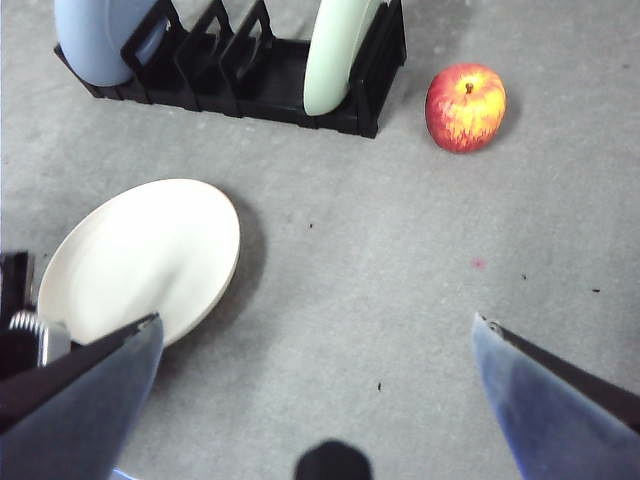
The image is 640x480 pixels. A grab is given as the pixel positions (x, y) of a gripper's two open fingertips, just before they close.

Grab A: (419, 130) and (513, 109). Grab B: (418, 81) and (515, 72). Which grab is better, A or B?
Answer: A

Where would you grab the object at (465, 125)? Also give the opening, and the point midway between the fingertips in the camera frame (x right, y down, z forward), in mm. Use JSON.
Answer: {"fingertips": [[414, 114], [516, 111]], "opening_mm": 90, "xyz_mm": [125, -116, 418]}

